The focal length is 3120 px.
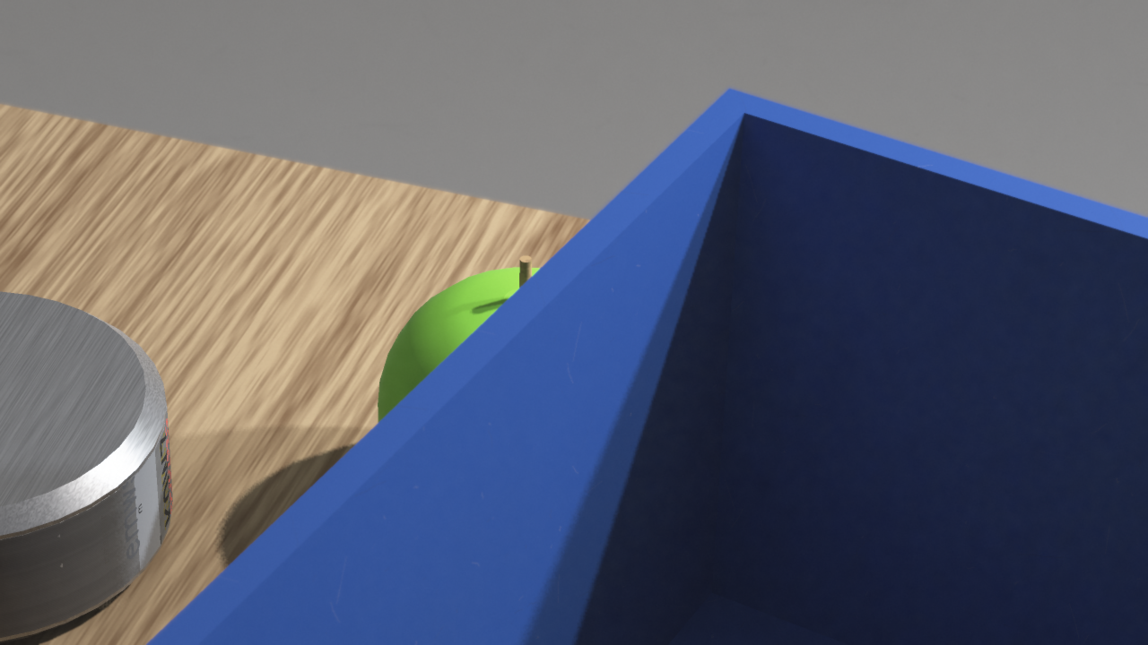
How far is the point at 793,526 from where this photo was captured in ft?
2.059

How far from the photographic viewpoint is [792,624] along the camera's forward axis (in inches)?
25.24

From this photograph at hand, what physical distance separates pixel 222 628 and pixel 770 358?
17.7 cm

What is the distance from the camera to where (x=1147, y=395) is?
1.860ft

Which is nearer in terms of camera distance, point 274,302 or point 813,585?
point 813,585

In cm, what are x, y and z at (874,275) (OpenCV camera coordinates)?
(5.6, -0.9, 58.5)

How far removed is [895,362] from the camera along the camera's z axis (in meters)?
0.593

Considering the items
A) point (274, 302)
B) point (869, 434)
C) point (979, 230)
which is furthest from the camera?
point (274, 302)

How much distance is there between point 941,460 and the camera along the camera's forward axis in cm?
59.9

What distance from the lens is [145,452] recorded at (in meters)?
0.636

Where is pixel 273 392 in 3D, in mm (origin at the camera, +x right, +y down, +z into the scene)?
(-68, 16, 706)

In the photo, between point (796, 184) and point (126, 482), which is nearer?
point (796, 184)

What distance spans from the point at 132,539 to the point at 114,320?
0.101 meters

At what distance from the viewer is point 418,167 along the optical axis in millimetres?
2100

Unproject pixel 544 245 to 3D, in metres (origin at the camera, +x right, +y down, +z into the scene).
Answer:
(-0.007, -0.019, 0.758)

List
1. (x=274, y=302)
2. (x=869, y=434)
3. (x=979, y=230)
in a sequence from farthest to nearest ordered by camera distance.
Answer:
(x=274, y=302), (x=869, y=434), (x=979, y=230)

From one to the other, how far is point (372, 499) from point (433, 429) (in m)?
0.018

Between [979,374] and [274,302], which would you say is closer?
[979,374]

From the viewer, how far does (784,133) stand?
579 mm

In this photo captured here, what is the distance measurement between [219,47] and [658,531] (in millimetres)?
1651

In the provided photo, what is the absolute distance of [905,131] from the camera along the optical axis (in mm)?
2154

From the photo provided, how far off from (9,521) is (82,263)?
142mm

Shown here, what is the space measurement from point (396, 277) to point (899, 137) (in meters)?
1.432
